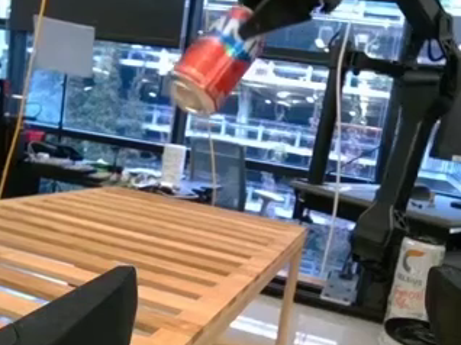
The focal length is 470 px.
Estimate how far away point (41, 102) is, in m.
3.641
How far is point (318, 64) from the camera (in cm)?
325.1
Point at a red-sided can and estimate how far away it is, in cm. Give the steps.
Position in the image: (218, 60)
Opposite edges: (194, 42), (240, 78)
Span in pixels = √((240 - 194)² + (78 - 42)²) = 58 px
Actual span ≈ 6.1 cm
Distance = focal length · actual span / span in pixels = 470 · 6.1 / 58 = 49.4 cm
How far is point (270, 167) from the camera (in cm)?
340.5
